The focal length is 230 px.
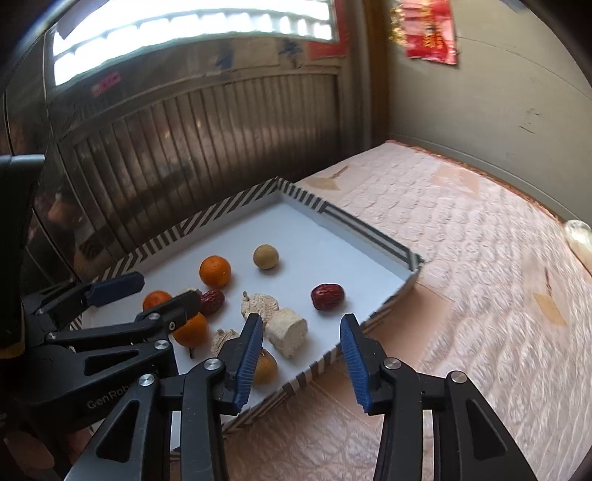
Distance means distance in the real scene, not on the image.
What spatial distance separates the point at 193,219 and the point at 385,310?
23.6cm

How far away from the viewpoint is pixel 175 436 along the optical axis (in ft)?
0.388

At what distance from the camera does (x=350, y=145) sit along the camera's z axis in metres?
0.621

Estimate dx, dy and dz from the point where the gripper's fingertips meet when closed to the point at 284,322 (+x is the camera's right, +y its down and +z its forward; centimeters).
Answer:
(-1.0, 0.4, 2.4)

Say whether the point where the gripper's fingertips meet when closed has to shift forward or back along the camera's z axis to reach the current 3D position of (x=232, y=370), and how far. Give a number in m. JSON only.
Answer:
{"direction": "back", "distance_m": 0.055}

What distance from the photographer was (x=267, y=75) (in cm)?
32.7

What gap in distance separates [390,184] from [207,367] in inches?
14.71

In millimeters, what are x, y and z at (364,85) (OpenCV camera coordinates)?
(203, -538, 513)

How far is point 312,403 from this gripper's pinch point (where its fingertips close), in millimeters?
63

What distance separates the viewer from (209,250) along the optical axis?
0.861 ft

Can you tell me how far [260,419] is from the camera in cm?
13.1

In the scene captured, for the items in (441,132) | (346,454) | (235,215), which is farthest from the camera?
(441,132)

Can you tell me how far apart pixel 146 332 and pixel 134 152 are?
30.7 cm

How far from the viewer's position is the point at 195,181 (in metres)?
0.354

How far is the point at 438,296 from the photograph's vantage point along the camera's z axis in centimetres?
18.5

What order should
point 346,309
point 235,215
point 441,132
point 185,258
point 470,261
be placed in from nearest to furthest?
point 346,309, point 470,261, point 185,258, point 235,215, point 441,132

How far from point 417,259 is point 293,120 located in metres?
0.428

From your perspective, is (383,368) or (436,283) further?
(436,283)

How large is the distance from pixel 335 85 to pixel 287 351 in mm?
628

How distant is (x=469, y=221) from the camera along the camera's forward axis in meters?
0.260

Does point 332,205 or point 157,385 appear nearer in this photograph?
point 157,385

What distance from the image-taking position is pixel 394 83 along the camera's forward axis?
1.736 ft

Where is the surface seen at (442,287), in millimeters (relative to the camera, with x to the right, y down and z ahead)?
(144, 24, 192)

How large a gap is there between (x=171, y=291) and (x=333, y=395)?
0.634ft

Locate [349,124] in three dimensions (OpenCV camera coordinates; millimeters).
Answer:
(152, -407, 569)

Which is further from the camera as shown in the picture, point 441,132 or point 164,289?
point 441,132

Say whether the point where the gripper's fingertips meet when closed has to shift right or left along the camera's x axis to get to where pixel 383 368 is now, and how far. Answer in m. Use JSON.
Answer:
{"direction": "right", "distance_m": 0.030}
